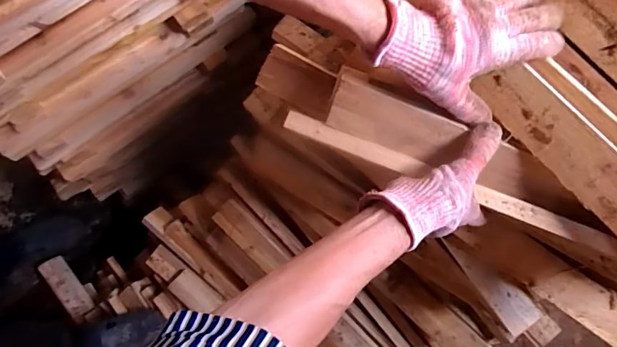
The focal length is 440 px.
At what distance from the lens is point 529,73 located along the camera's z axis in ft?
1.335

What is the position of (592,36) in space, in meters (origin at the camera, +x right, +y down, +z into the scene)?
(0.271, -0.131, 0.412)

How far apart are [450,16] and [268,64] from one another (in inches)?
8.31

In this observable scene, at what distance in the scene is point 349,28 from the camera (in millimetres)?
348

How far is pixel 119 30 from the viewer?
702 mm

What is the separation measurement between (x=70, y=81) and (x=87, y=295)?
561 mm

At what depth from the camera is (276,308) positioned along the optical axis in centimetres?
32.2

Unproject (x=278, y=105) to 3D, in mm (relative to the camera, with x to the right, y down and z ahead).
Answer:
(-51, -118, 764)

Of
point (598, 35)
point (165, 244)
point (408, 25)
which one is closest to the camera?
point (408, 25)

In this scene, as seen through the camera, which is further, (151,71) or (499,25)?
(151,71)

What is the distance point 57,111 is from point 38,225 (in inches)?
17.91

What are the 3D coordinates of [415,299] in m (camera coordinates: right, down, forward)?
(0.177, 0.207, 0.719)

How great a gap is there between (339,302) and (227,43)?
27.21 inches

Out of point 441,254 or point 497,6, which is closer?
point 497,6

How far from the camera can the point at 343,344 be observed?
0.811 meters

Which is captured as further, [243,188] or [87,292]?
[87,292]

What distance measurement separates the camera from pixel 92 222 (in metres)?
1.128

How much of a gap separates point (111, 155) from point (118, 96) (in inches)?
5.81

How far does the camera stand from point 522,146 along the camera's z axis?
429mm

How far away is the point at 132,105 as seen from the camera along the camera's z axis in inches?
34.26

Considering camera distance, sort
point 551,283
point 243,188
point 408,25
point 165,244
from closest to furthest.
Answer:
point 408,25
point 551,283
point 243,188
point 165,244

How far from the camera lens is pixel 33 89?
68.9cm

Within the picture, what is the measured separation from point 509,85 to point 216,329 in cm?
34.0
